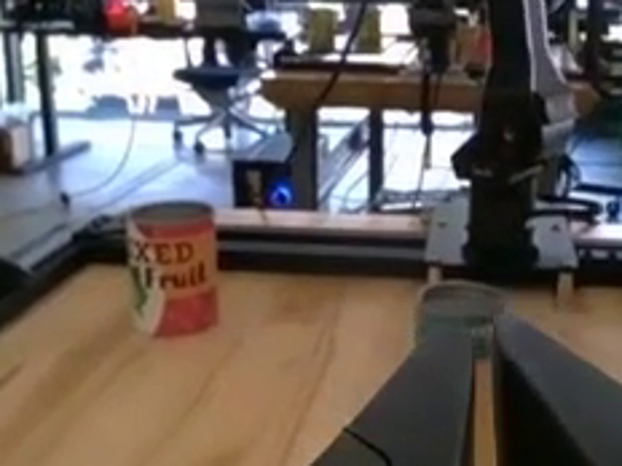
Prompt: Can you estimate how far pixel (x=130, y=20) is from pixel (x=44, y=215)? (Unit: meters) Return JSON.
Response: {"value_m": 1.02}

Prompt: Which is further into the scene, pixel (x=130, y=20) or pixel (x=87, y=400)? Return JSON.
Response: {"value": "pixel (x=130, y=20)"}

Prompt: Quick one: depth of pixel (x=280, y=196)? (Unit: meters) Return JSON.
Response: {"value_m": 2.74}

Prompt: Pixel (x=229, y=303) — depth? (Unit: meters) Return JSON.
Response: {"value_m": 0.70}

Prompt: what depth is pixel (x=323, y=384) at
(Unit: meters) Return JSON.
Response: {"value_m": 0.56}

Prompt: distance camera pixel (x=382, y=105)
(Unit: meters) Return JSON.
Response: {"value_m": 1.98}

